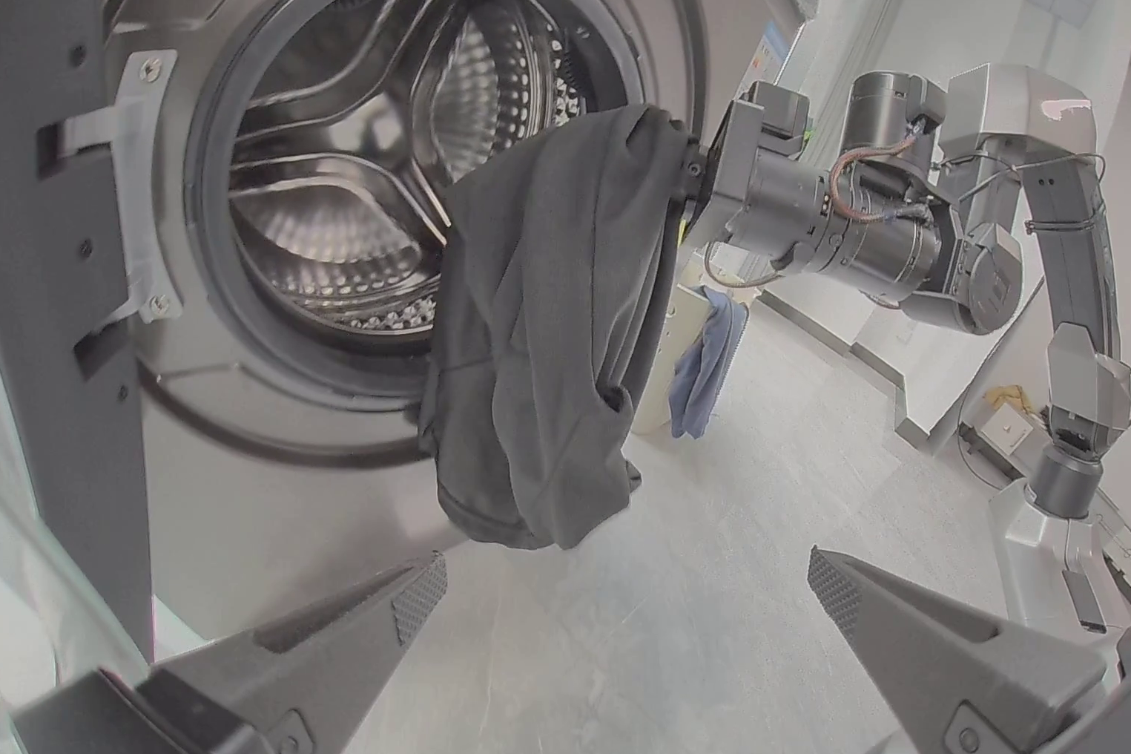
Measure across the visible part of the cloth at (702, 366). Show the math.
Actual size ≈ 29.0 cm
Edges: (680, 435), (727, 295)
Size in the image = sqrt((727 - 680)^2 + (435 - 295)^2) = 148 px
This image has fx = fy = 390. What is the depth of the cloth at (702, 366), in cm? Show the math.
Depth = focal length * actual size / size in the image = 390 * 29.0 / 148 = 76.4 cm
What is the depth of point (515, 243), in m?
0.183
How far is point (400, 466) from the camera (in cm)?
31.4
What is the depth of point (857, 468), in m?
1.152
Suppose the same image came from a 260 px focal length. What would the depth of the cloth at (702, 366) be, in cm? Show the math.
Depth = focal length * actual size / size in the image = 260 * 29.0 / 148 = 50.9 cm
